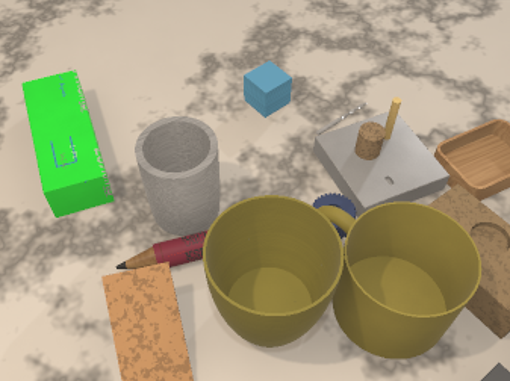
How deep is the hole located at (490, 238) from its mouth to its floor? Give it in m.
0.005 m.
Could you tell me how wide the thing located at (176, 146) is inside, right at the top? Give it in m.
0.044 m.
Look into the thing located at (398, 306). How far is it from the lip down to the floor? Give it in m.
0.061 m.
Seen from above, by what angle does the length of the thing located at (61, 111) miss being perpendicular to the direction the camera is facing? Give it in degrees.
69 deg.
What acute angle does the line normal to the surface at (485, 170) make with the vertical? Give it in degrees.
0 deg.
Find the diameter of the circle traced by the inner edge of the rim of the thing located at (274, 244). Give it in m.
0.074 m.
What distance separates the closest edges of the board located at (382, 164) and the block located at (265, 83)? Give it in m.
0.052 m.
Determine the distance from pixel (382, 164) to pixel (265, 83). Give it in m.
0.114 m.
